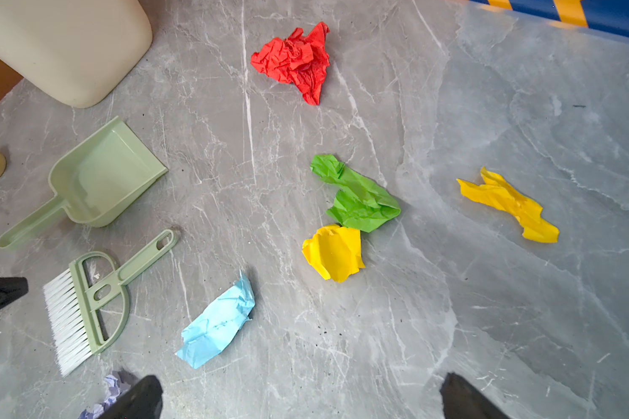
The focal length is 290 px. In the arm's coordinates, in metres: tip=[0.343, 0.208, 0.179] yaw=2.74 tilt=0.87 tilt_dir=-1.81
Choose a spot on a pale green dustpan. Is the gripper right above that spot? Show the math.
Pale green dustpan: at (108, 170)
Spot straight below the gripper: (336, 365)
Error right in the image ≈ -0.285 m
Error up in the image ≈ 0.220 m
Image right, in the arm's axes = (cos(yaw), sin(yaw)) = (cos(2.74), sin(2.74)) = (-0.920, 0.391)
Image up, in the arm's axes = (-sin(yaw), cos(yaw)) = (-0.391, -0.920)
Move = error right × image right + error up × image up = -0.285 × (-0.920, 0.391) + 0.220 × (-0.391, -0.920) = (0.176, -0.314) m
Target = tip + move = (0.343, 0.208) + (0.176, -0.314) = (0.519, -0.106) m
Length of the move = √(0.176² + (-0.314)²) = 0.360 m
Lined up (within 0.02 m)? 0.360 ≥ 0.02, so no
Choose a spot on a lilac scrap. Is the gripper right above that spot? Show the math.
Lilac scrap: at (114, 385)
Spot straight below the gripper: (336, 365)
Error right in the image ≈ -0.207 m
Error up in the image ≈ -0.015 m
Image right, in the arm's axes = (cos(yaw), sin(yaw)) = (cos(2.74), sin(2.74)) = (-0.920, 0.391)
Image up, in the arm's axes = (-sin(yaw), cos(yaw)) = (-0.391, -0.920)
Move = error right × image right + error up × image up = -0.207 × (-0.920, 0.391) + (-0.015) × (-0.391, -0.920) = (0.196, -0.067) m
Target = tip + move = (0.343, 0.208) + (0.196, -0.067) = (0.539, 0.141) m
Length of the move = √(0.196² + (-0.067)²) = 0.207 m
Lined up (within 0.02 m)? 0.207 ≥ 0.02, so no
